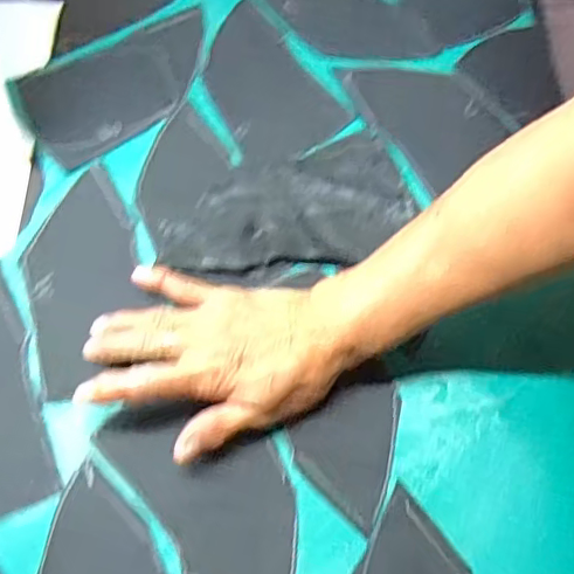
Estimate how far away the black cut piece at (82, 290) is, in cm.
48.0
